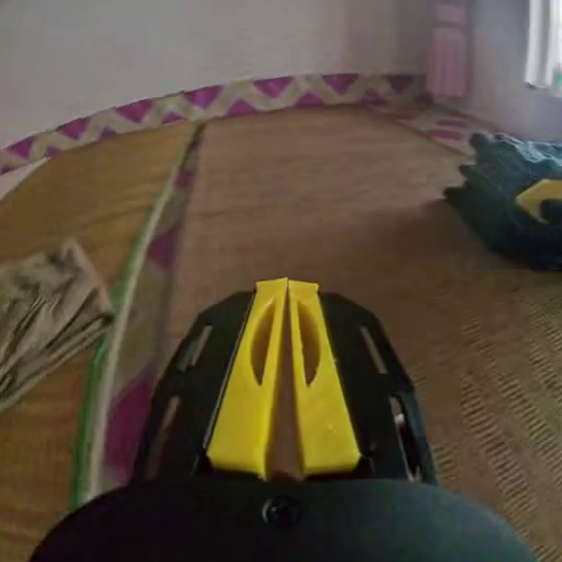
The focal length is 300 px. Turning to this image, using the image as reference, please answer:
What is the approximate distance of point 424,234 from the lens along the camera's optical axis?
1.773ft

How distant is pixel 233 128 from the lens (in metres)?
1.28

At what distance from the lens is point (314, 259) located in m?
0.51

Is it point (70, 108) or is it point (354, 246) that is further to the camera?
point (70, 108)

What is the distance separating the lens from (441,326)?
1.210 feet

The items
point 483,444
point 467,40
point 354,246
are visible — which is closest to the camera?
point 483,444

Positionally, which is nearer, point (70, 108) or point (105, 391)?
point (105, 391)

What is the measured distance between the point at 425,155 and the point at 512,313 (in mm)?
713

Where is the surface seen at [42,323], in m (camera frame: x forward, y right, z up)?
(0.372, -0.356, -0.063)

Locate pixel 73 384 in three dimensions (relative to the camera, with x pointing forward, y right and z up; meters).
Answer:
(0.329, -0.268, -0.133)

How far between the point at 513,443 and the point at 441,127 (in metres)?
1.41

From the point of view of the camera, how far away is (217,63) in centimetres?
145.0

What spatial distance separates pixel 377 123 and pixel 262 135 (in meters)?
0.54

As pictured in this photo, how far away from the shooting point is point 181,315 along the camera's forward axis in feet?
1.39

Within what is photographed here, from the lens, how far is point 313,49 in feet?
4.89

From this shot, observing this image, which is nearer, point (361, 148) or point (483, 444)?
point (483, 444)

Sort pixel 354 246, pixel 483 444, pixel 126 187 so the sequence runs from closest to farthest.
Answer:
pixel 483 444 < pixel 354 246 < pixel 126 187

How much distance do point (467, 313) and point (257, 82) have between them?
1.73 meters

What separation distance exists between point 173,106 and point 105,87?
429 mm

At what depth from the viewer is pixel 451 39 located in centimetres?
128.0

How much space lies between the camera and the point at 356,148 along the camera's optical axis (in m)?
0.96

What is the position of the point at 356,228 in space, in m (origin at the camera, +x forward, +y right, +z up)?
(0.572, 0.146, 0.102)

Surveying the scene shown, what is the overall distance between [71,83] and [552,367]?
2.23 metres
